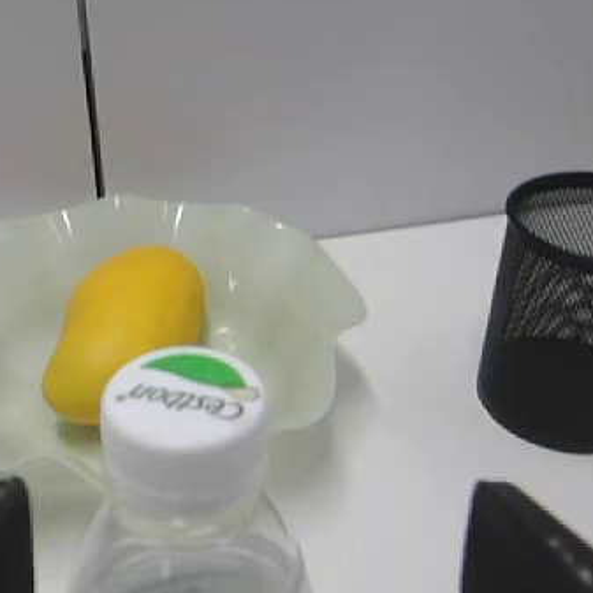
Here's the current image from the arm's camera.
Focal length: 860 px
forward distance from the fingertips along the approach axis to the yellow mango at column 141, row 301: 27 centimeters
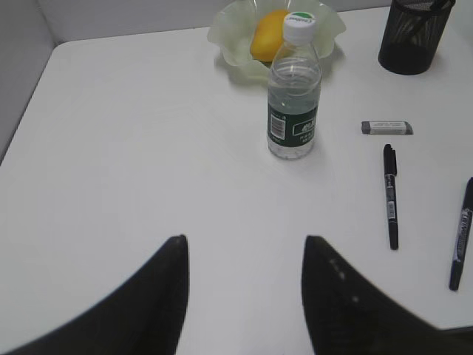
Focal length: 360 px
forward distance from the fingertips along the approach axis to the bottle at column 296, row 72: 28 centimeters
